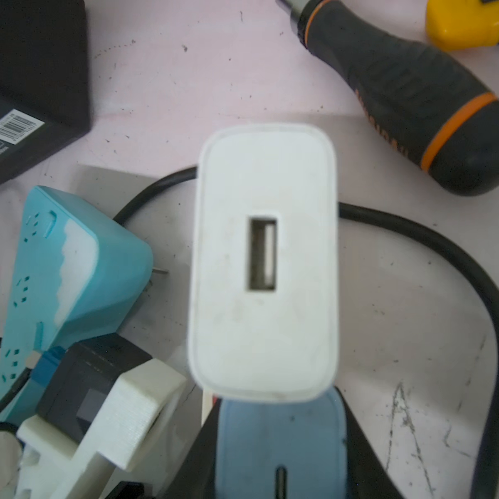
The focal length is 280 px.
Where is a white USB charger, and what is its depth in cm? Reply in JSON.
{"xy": [264, 258], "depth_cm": 5.2}
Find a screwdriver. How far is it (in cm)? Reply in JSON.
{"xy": [419, 98], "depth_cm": 10.5}
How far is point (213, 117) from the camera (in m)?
0.187
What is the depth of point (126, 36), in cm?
24.0
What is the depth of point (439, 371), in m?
0.118
